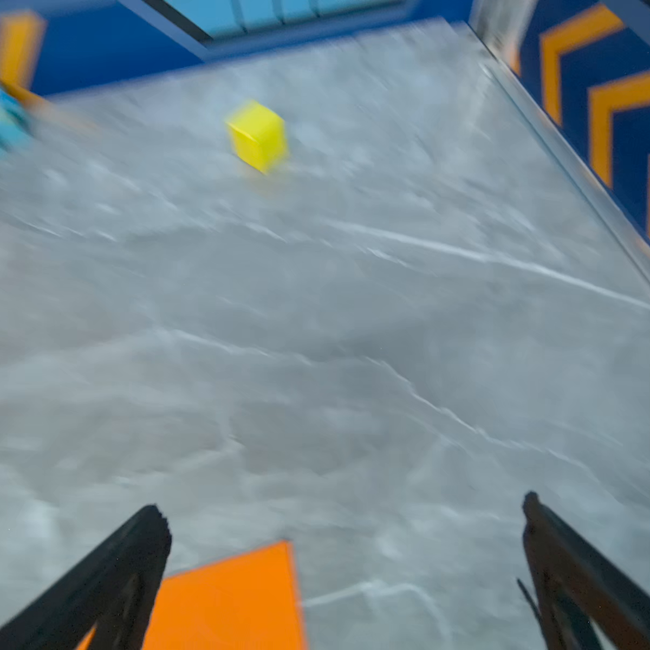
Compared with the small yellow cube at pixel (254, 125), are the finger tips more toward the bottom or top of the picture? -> bottom
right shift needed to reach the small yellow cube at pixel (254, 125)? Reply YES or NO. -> NO
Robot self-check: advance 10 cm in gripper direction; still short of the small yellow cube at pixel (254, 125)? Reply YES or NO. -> YES
